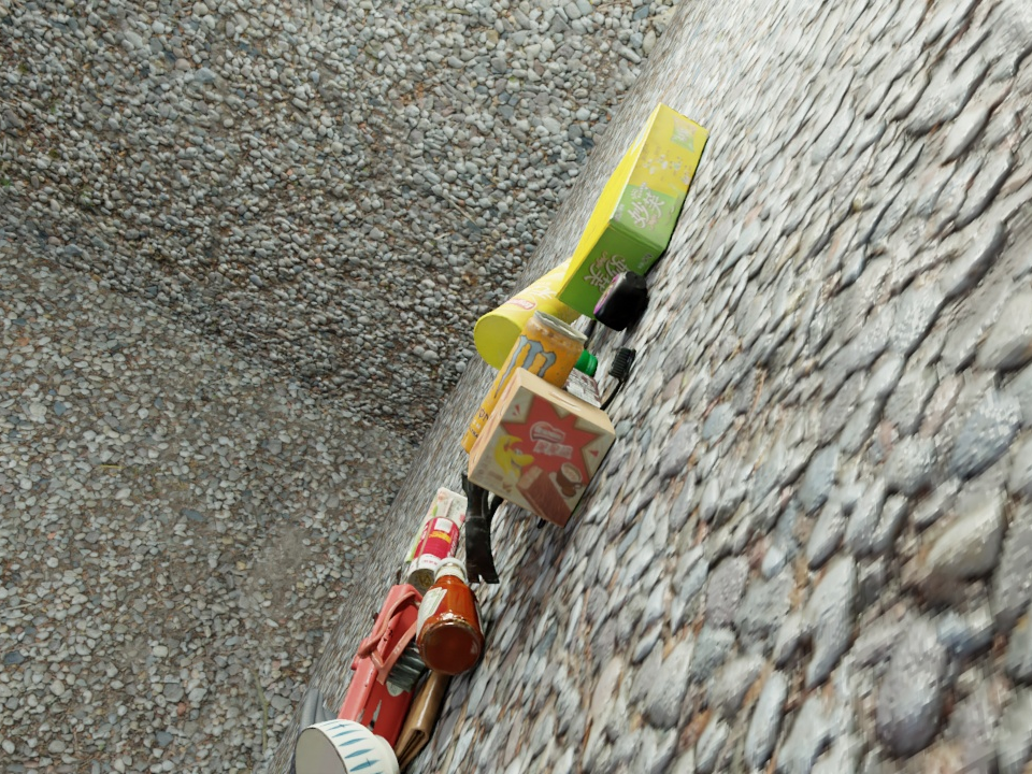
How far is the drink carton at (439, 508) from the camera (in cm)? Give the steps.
Edge pixels: (446, 487), (409, 561)
True span across the view ≈ 12.2 cm
Span in the image = √((446 - 409)² + (561 - 487)²) = 83 px
Focal length ≈ 990 px
Distance from the camera = focal length × true span / span in the image = 990 × 12.2 / 83 = 145.5 cm
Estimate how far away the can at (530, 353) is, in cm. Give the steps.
Edge pixels: (550, 314), (469, 454)
True span across the view ≈ 14.9 cm
Span in the image = √((550 - 469)² + (454 - 314)²) = 162 px
Distance from the camera = focal length × true span / span in the image = 990 × 14.9 / 162 = 91.1 cm
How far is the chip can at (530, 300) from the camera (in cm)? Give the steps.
Edge pixels: (474, 341), (564, 280)
True span across the view ≈ 13.1 cm
Span in the image = √((564 - 474)² + (341 - 280)²) = 109 px
Distance from the camera = focal length × true span / span in the image = 990 × 13.1 / 109 = 119.0 cm
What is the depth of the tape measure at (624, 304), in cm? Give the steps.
Edge pixels: (640, 274), (608, 327)
True span across the view ≈ 6.2 cm
Span in the image = √((640 - 608)² + (327 - 274)²) = 62 px
Distance from the camera = focal length × true span / span in the image = 990 × 6.2 / 62 = 99.0 cm
